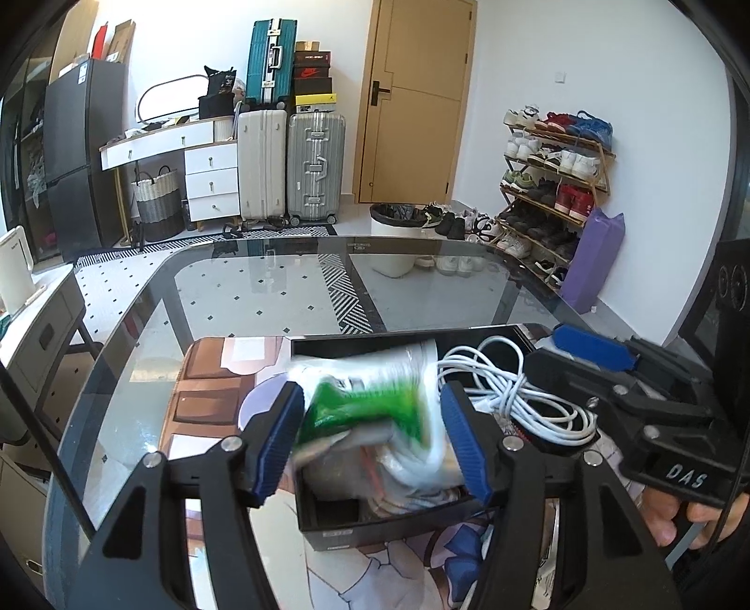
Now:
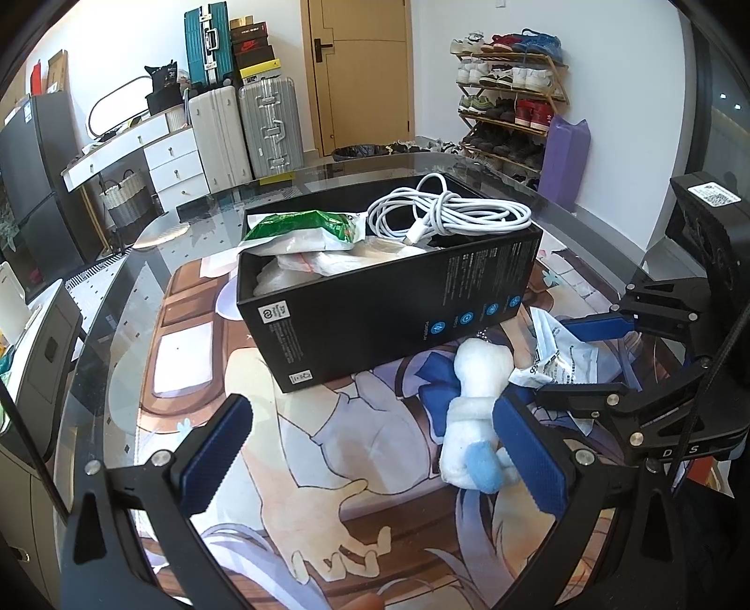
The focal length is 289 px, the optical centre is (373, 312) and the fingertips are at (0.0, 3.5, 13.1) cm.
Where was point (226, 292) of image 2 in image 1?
[251, 403]
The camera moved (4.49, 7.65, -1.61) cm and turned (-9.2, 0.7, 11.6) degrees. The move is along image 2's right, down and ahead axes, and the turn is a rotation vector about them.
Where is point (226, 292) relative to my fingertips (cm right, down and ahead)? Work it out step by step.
In image 1: (251, 403)
Lens distortion: too large to triangulate
Estimated depth: about 23.9 cm
Right of the camera: about -13.4 cm
Down from the camera: about -1.8 cm
Offset = (right, down, depth) - fingertips = (-13.4, -1.8, 23.9) - (0.0, 3.5, 13.1) = (-13.4, -5.3, 10.8) cm
Is that point where the fingertips would close? no
